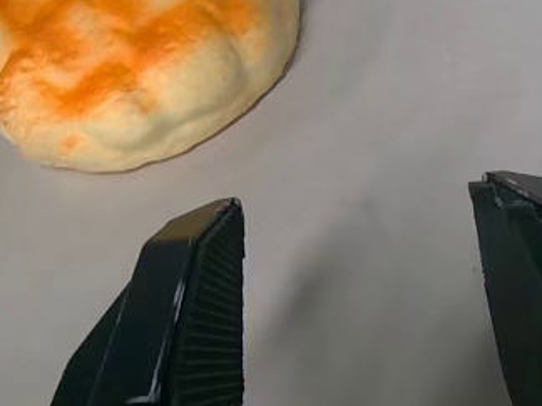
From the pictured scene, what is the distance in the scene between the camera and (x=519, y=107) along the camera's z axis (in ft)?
0.508

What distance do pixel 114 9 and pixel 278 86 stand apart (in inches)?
1.84

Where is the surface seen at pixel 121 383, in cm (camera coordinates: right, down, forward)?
(-1.4, 1.7, 6.5)

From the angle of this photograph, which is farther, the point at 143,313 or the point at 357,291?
the point at 357,291

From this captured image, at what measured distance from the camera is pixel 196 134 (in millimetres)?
169

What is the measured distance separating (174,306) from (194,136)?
0.102 meters

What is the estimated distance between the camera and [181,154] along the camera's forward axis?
6.80 inches

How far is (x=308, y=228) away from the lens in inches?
5.91

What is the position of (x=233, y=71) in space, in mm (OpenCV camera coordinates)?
(-9, -33, 165)

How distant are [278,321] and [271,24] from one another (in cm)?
7.7

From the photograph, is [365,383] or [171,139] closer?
[365,383]

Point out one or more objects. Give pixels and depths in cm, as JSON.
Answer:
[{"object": "bun", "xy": [134, 30], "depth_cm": 16.0}]

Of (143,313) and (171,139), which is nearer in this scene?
(143,313)

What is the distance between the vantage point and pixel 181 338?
0.069 metres

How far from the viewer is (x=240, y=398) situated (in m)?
0.091

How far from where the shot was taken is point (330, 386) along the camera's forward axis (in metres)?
0.126

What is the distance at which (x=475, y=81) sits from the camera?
0.533 ft
